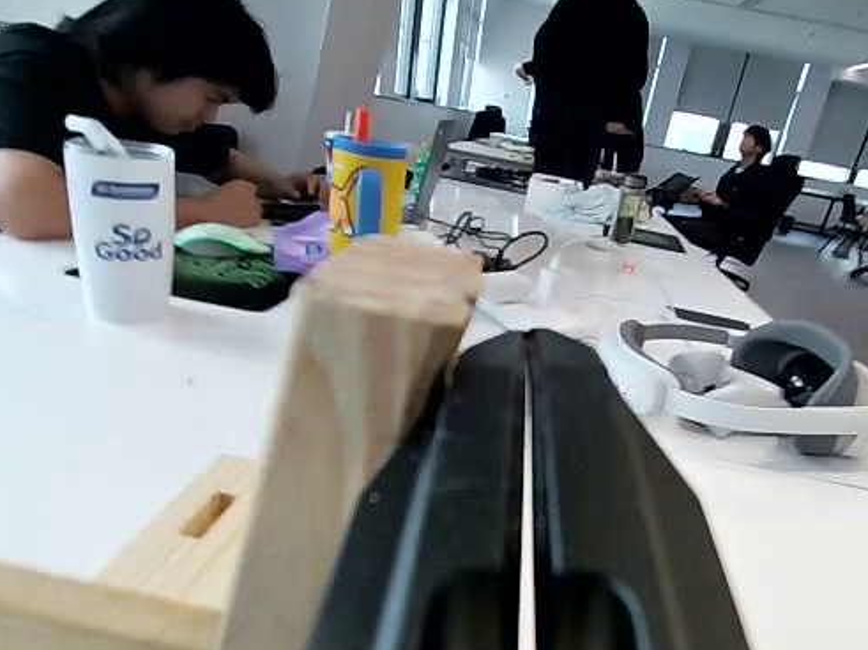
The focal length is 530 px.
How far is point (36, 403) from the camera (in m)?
0.388
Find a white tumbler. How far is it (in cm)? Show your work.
Location: (121, 196)
Edges: (119, 156), (119, 322)
Size in pixels = 322 - 156 = 166 px
True size ~ 16.0 cm
Distance from the camera = focal length * true size / size in pixels = 530 * 16.0 / 166 = 51.1 cm
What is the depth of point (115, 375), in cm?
43.9
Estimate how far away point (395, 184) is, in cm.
61.8
